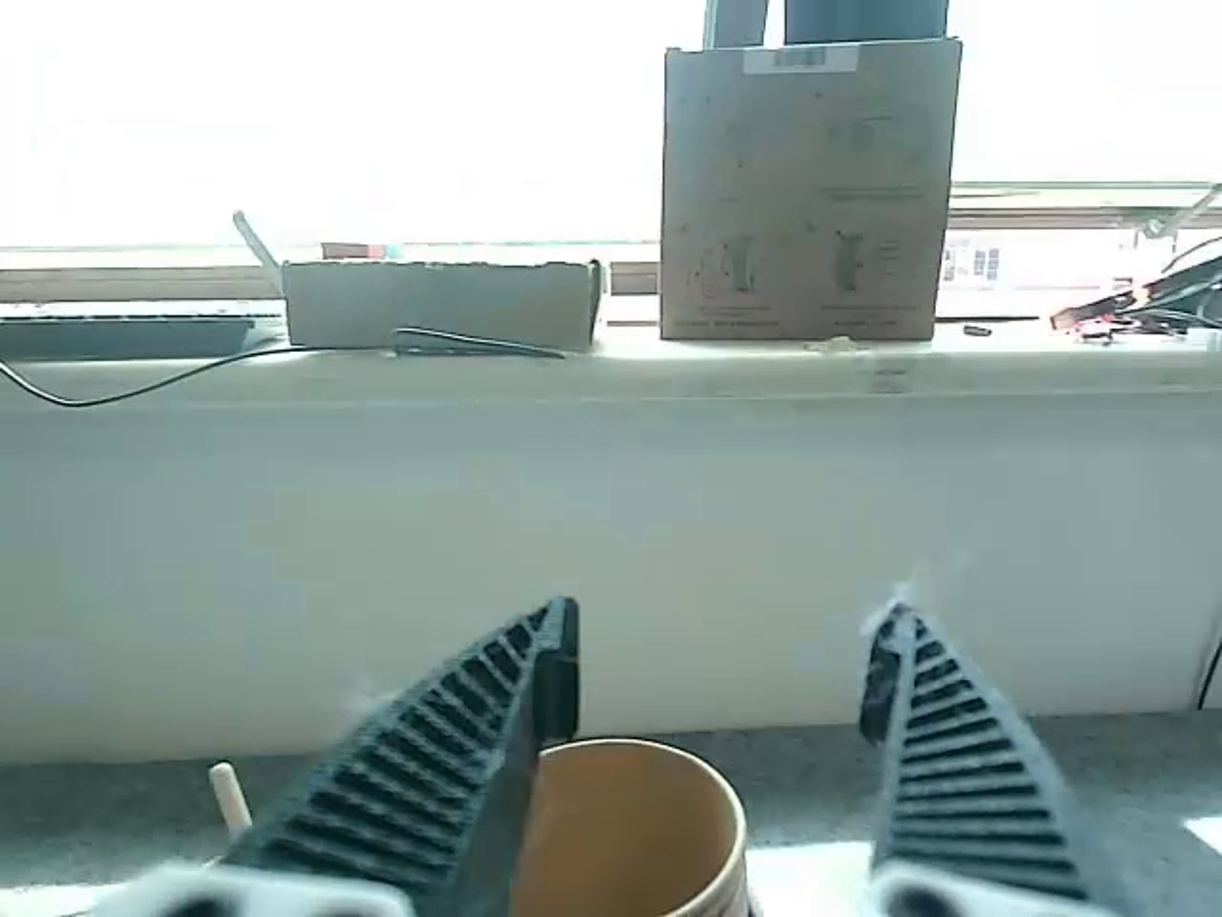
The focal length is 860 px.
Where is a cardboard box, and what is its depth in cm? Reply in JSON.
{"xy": [810, 186], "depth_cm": 56.2}
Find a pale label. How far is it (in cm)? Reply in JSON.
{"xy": [799, 62], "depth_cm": 54.2}
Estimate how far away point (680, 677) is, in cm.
60.3
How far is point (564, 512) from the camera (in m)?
0.566
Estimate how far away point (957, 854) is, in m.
0.082
